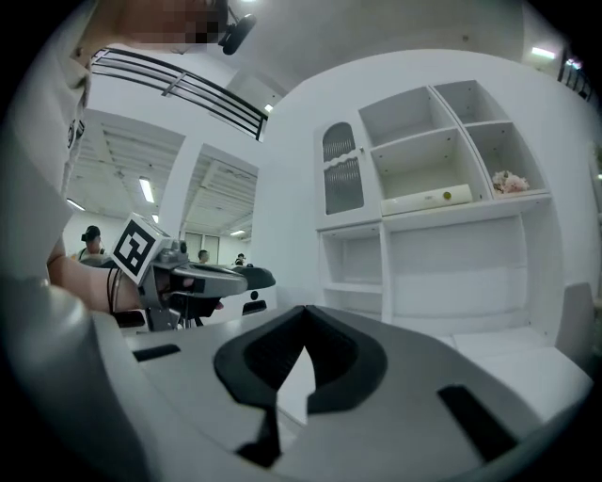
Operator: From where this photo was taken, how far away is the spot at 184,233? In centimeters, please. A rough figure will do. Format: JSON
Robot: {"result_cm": 476}
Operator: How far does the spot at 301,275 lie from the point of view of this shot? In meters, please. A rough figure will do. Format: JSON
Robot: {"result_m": 1.03}
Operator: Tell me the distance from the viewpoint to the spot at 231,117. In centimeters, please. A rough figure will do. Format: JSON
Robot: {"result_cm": 172}
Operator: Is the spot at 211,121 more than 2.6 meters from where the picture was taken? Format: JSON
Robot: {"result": false}
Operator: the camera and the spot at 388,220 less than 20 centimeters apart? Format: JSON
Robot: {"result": false}
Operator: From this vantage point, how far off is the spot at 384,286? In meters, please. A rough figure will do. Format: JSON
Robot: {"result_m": 0.45}
